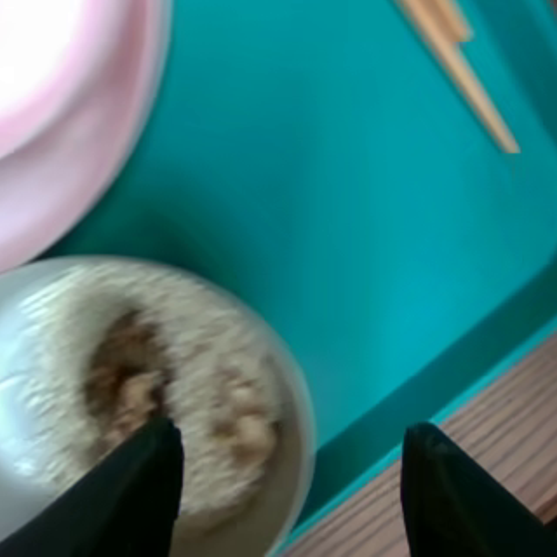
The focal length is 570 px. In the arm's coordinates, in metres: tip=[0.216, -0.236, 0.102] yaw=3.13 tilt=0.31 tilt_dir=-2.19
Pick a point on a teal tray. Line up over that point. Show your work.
Teal tray: at (321, 185)
Where the gripper would land: (236, 278)
Error right in the picture ≈ 0.030 m
Error up in the picture ≈ 0.032 m
Picture right, in the arm's axes = (cos(yaw), sin(yaw)) = (cos(3.13), sin(3.13)) = (-1.000, 0.012)
Picture up, in the arm's axes = (-sin(yaw), cos(yaw)) = (-0.012, -1.000)
Move = error right × picture right + error up × picture up = 0.030 × (-1.000, 0.012) + 0.032 × (-0.012, -1.000) = (-0.030, -0.032) m
New position = tip + move = (0.216, -0.236) + (-0.030, -0.032) = (0.186, -0.268) m
Length of the move = √((-0.030)² + (-0.032)²) = 0.044 m
Lined up already (within 0.02 m)? 0.044 ≥ 0.02, so no
